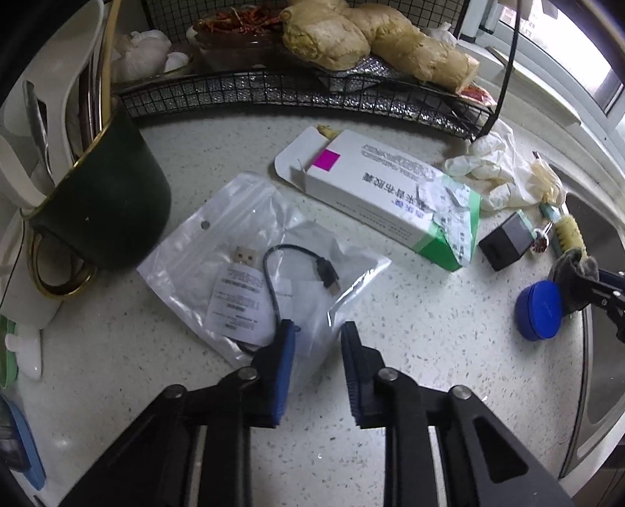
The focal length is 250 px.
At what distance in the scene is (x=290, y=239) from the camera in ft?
0.481

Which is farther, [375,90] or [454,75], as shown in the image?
[375,90]

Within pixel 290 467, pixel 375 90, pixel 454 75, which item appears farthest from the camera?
pixel 375 90

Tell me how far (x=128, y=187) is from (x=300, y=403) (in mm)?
148

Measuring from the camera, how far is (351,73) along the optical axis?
13.4 cm

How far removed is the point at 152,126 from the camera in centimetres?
19.8

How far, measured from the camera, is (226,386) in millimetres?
69

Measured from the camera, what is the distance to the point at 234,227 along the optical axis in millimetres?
149

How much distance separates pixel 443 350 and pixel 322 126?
7.27 inches

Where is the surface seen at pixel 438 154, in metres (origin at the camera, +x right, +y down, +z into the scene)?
(0.110, -0.088, 0.183)

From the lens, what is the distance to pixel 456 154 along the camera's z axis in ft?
0.610

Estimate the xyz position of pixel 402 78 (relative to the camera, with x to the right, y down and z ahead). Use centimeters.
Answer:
(6.9, -13.7, 14.4)

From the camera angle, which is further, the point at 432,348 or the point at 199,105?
the point at 199,105

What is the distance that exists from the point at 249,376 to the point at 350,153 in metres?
0.133

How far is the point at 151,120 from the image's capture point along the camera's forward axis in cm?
20.2

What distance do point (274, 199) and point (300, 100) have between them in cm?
8.8

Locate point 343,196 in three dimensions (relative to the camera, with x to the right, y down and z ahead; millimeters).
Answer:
(18, -33, 137)

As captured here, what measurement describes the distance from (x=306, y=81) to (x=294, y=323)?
0.556 feet

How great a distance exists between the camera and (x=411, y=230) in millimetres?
129

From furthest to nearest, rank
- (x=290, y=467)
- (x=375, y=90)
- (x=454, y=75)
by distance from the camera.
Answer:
(x=375, y=90) → (x=454, y=75) → (x=290, y=467)

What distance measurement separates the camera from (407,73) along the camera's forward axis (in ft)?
0.436

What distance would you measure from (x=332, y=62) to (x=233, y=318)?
0.164 metres
